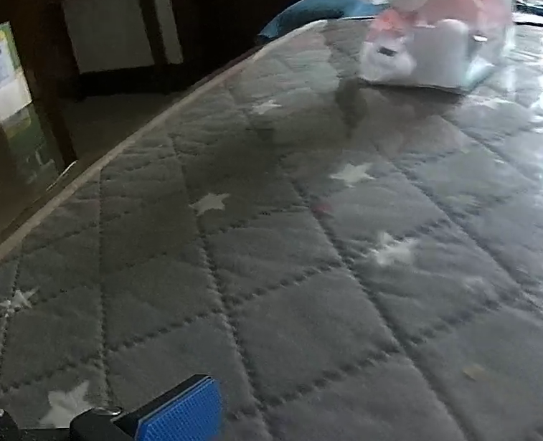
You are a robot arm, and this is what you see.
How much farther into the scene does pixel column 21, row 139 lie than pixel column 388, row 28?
210.2 cm.
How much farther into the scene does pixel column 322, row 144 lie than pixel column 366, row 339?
12.8 cm.
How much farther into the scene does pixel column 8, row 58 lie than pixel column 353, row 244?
293.7 cm.
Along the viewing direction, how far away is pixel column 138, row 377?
18.4 cm.
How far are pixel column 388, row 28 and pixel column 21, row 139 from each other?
251.7 cm.
